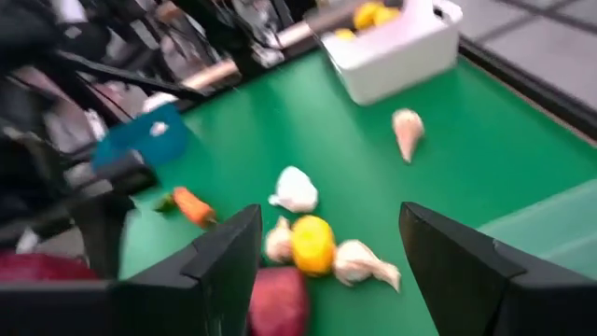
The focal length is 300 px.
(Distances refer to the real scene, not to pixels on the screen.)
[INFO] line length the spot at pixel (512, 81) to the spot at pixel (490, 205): 0.21 metres.
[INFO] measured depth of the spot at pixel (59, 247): 0.21 metres.
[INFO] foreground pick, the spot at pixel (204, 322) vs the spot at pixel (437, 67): The spot at pixel (204, 322).
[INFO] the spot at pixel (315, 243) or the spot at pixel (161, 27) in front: The spot at pixel (315, 243).
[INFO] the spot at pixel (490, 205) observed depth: 0.33 metres.
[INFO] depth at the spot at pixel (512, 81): 0.42 metres.
